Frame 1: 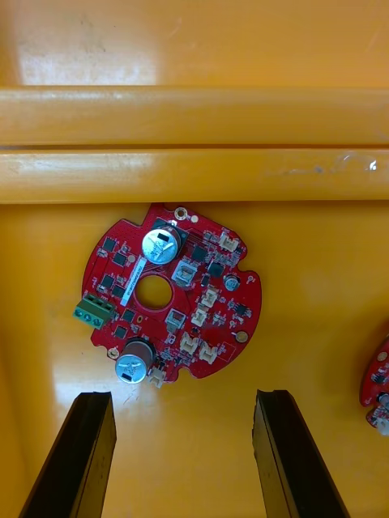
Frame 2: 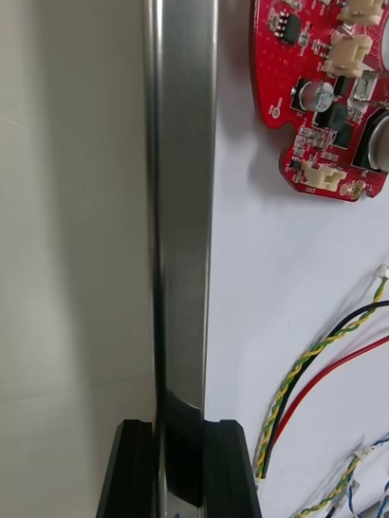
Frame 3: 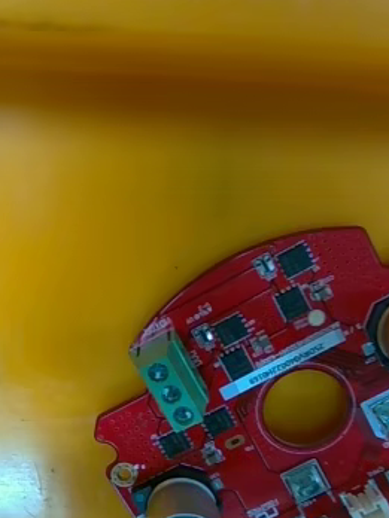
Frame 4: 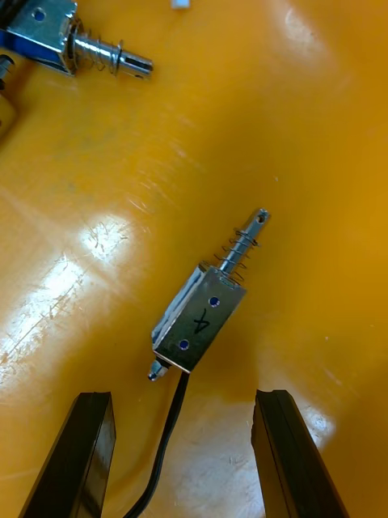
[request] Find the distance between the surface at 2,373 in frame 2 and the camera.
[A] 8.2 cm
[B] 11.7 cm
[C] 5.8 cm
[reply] B
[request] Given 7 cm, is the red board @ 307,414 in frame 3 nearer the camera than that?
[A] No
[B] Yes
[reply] A
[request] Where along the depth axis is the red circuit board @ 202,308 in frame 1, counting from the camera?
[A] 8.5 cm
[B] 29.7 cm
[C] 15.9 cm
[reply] C
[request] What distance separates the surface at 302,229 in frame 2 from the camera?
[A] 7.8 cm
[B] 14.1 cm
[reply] B
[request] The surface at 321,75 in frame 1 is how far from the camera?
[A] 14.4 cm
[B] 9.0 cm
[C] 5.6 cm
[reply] A
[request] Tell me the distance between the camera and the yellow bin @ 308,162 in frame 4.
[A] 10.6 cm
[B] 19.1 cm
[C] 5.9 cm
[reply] A
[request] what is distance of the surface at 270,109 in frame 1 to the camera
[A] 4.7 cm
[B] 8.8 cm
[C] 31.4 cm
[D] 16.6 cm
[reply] B
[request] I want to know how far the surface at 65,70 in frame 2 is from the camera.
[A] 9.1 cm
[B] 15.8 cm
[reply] A
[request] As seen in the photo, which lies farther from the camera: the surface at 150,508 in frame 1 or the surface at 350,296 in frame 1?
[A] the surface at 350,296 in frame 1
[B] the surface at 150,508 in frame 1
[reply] B
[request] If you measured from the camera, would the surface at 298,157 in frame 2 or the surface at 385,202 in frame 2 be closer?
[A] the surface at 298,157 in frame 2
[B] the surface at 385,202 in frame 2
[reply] A
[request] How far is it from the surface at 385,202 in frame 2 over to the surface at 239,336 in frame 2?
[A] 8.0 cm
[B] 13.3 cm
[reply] A
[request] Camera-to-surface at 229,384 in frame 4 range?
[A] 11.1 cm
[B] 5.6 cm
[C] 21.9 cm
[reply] A
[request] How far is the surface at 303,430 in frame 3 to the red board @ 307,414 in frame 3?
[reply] 0.4 cm.
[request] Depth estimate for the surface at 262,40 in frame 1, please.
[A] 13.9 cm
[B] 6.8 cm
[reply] A
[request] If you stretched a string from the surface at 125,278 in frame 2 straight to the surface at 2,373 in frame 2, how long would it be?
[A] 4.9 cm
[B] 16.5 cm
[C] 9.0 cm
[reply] A
